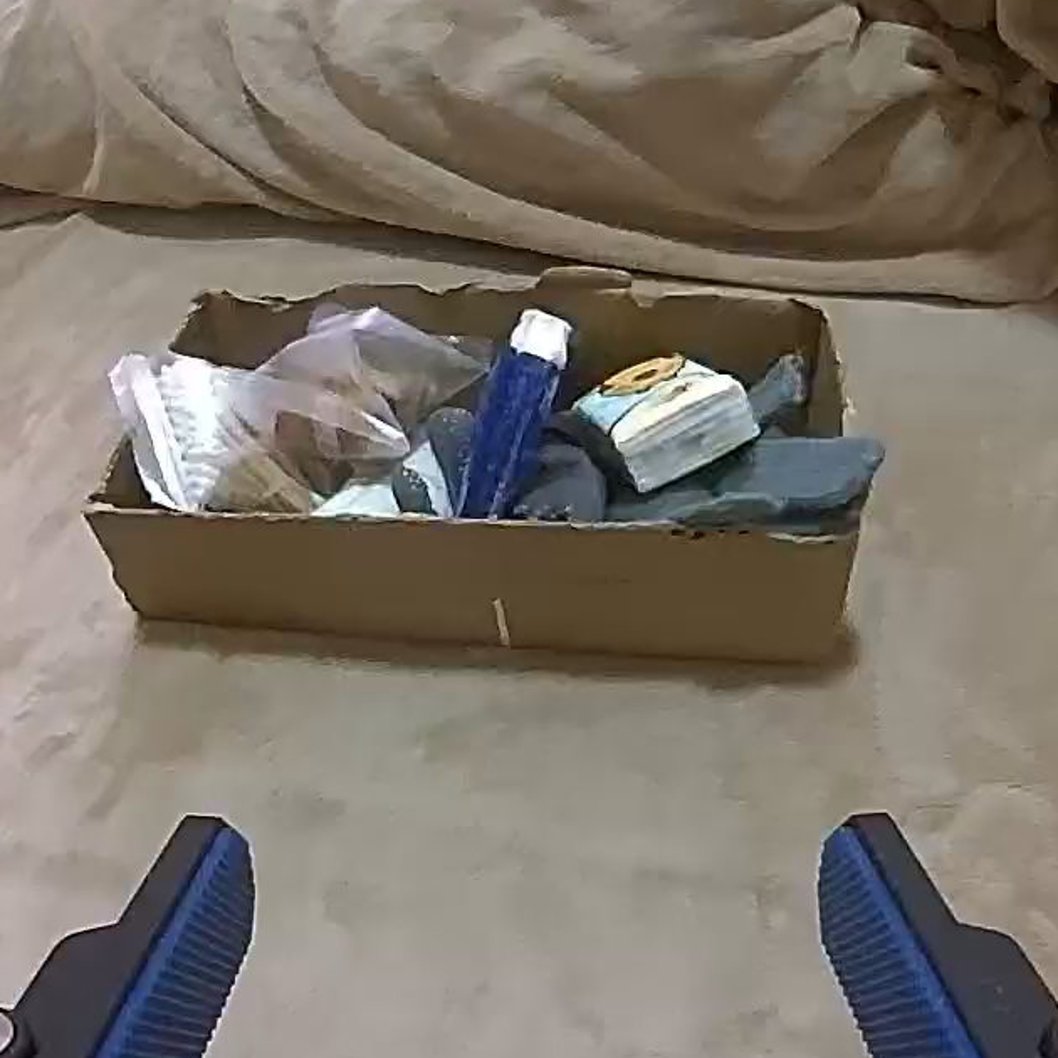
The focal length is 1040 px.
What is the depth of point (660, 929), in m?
0.293
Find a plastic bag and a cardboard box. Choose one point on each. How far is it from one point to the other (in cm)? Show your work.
Plastic bag: at (219, 437), depth ≈ 34.1 cm
Cardboard box: at (583, 588), depth ≈ 32.3 cm
Gap in the image plane ≈ 13.3 cm
Depth gap = 34.1 − 32.3 = 1.8 cm
Straight-line distance = √(gap in the image plane² + depth gap²) = √(13.3² + 1.8²) = 13.4 cm
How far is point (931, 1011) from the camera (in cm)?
8.4
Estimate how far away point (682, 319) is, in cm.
38.5
